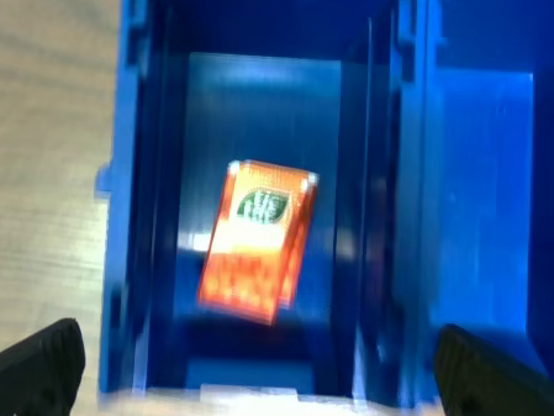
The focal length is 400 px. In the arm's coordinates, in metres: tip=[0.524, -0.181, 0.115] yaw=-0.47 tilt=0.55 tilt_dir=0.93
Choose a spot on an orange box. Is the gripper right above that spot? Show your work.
Orange box: pixel (260, 231)
Going straight down, the gripper lands at: (244, 304)
Gap right in the image: about 0.006 m
Gap up in the image: about 0.029 m
Image right, in the arm's axes = (cos(yaw), sin(yaw)) = (cos(-0.47), sin(-0.47)) = (0.892, -0.453)
Image up, in the arm's axes = (-sin(yaw), cos(yaw)) = (0.453, 0.892)
Move = gap right * image right + gap up * image up = 0.006 * (0.892, -0.453) + 0.029 * (0.453, 0.892) = (0.018, 0.023) m
New position = tip + move = (0.524, -0.181) + (0.018, 0.023) = (0.542, -0.158) m
Length of the move = sqrt(0.018^2 + 0.023^2) = 0.029 m
Lined up (within 0.02 m)? 0.029 >= 0.02, so no
